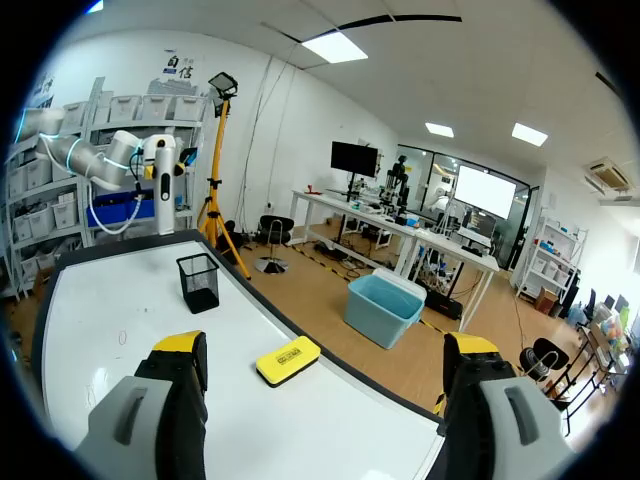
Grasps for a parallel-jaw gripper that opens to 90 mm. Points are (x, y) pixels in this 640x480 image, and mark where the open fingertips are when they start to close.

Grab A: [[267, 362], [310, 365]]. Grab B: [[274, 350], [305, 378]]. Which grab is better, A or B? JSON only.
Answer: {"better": "B", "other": "too_narrow"}

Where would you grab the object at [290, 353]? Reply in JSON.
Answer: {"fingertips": [[257, 356], [291, 390]]}

